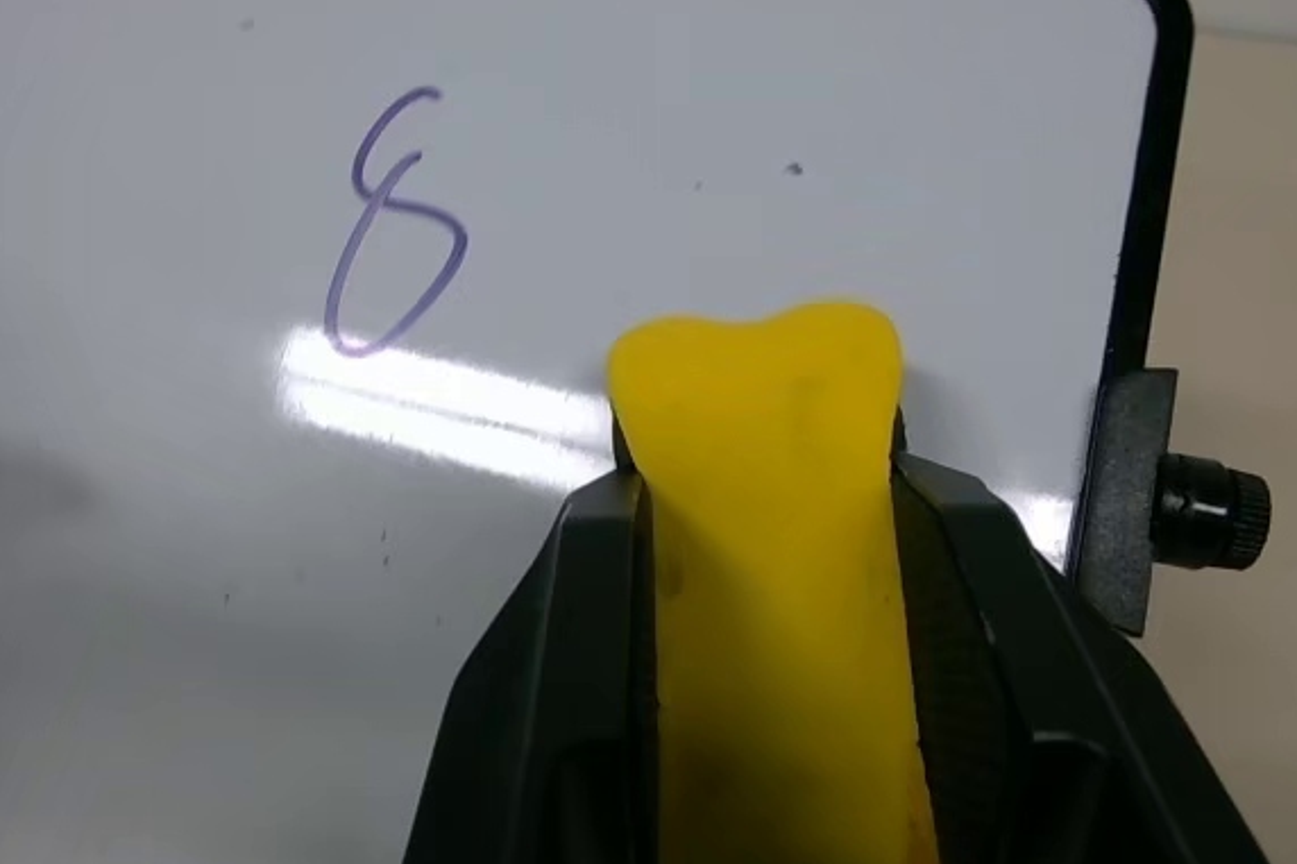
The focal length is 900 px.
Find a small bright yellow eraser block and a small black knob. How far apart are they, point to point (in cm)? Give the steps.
Small bright yellow eraser block: at (797, 831), depth ≈ 8.7 cm
Small black knob: at (1211, 509), depth ≈ 10.0 cm
Offset in the image plane ≈ 5.7 cm
Depth offset = 10.0 - 8.7 = 1.3 cm
Total distance = √(offset in the image plane² + depth offset²) = √(5.7² + 1.3²) = 5.8 cm
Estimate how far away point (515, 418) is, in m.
0.124
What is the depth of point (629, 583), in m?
0.073
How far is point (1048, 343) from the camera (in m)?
0.116
